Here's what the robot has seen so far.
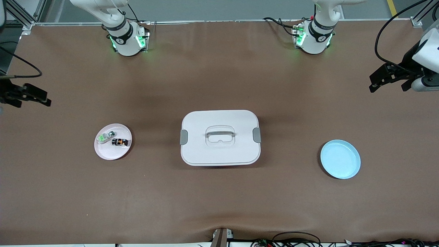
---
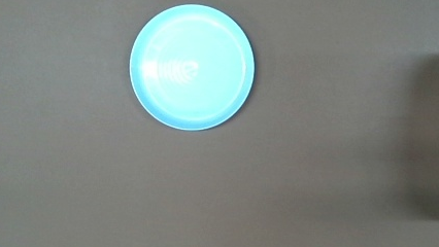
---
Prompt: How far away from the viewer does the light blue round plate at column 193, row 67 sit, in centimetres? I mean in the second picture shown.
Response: About 60.9 cm.

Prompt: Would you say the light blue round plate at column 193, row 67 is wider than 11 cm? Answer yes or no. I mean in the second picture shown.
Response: Yes.

